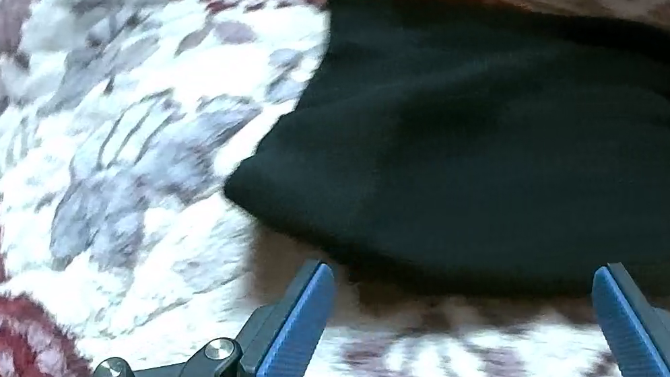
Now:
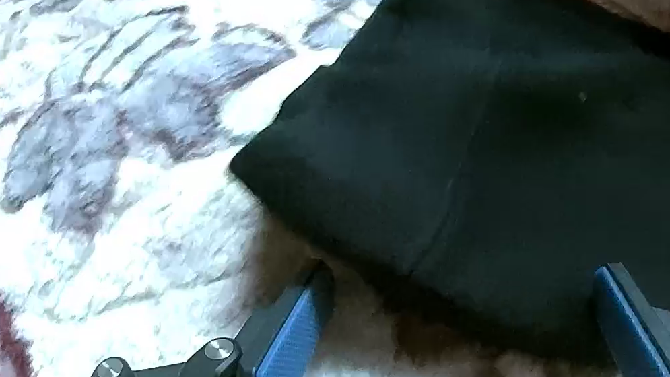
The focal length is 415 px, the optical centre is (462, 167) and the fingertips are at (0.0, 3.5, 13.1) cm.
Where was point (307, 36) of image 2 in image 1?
[269, 95]
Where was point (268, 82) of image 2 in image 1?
[243, 135]
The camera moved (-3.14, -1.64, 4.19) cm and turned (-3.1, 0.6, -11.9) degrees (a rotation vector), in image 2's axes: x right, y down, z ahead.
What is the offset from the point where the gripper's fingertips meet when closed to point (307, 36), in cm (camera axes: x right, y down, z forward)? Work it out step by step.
Same point in image 1: (269, 95)
Lens distortion: too large to triangulate
Estimated depth ≈ 17.5 cm
Right of the camera ≈ -7.1 cm
Down from the camera ≈ -6.0 cm
Offset = (right, down, depth) − fingertips = (-7.1, -6.0, 17.5) − (0.0, 3.5, 13.1) = (-7.1, -9.5, 4.4) cm
Between the fingers? no
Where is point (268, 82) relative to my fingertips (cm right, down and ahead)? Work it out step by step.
Same point in image 1: (243, 135)
Lens distortion: too large to triangulate
Estimated depth ≈ 15.1 cm
Right of the camera ≈ -7.8 cm
Down from the camera ≈ -3.4 cm
Offset = (right, down, depth) − fingertips = (-7.8, -3.4, 15.1) − (0.0, 3.5, 13.1) = (-7.8, -6.9, 2.0) cm
Between the fingers? no
